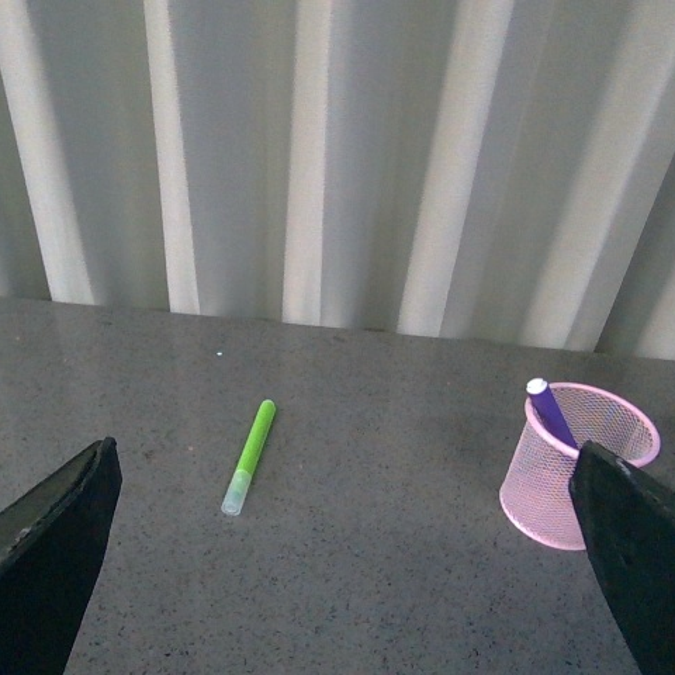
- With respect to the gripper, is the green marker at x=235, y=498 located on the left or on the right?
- left
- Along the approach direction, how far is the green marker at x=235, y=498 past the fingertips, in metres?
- around 0.245 m
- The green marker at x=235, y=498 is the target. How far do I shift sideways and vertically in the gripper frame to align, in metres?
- 0.051 m left and 0.256 m down
